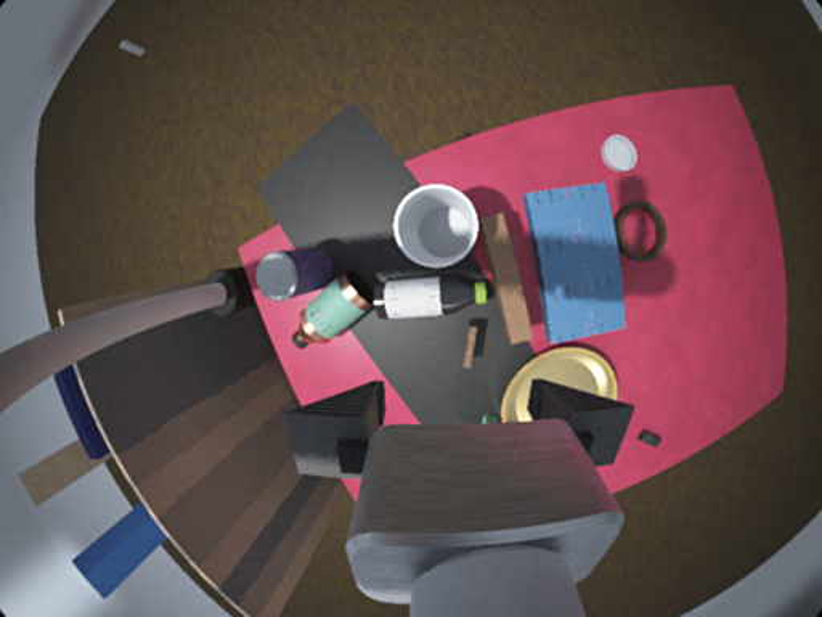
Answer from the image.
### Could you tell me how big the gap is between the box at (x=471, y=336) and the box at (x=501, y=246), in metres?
0.039

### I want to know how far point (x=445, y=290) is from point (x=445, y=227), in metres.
0.097

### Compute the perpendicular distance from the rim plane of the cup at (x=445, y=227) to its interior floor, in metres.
0.131

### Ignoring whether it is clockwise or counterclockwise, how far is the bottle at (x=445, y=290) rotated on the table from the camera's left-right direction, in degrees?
6

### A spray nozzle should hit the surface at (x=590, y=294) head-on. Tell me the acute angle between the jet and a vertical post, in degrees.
0

